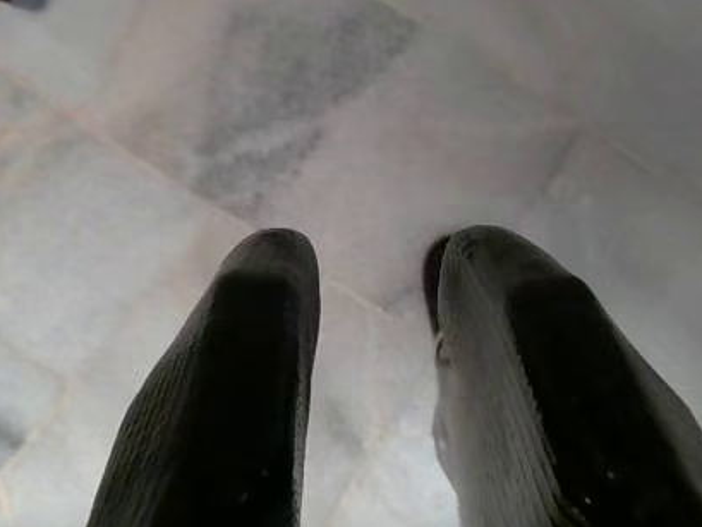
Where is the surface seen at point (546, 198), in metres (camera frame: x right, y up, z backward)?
(0.181, 0.061, -0.648)

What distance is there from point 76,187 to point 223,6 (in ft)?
0.76

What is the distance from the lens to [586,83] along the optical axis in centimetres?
63.9

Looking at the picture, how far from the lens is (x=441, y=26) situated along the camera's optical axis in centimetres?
64.6

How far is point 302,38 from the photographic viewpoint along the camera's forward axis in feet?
2.15

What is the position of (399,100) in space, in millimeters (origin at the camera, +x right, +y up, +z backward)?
(46, 155, -653)

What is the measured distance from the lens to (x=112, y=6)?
670 mm

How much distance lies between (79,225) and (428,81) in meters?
0.37

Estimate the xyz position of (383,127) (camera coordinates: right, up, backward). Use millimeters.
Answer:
(31, 129, -656)

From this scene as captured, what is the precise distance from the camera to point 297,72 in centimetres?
65.9

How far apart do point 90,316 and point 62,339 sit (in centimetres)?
3.7

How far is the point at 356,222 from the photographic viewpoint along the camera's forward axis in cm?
66.3

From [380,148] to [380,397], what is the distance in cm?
23.5

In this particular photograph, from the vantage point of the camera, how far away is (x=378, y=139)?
0.66 m

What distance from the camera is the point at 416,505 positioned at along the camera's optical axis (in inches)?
26.59

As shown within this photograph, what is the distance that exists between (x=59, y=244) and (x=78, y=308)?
0.07 metres

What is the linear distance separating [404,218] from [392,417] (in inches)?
7.40

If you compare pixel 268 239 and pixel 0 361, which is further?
pixel 0 361

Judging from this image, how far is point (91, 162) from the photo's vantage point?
0.68m

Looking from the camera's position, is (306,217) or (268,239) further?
(306,217)
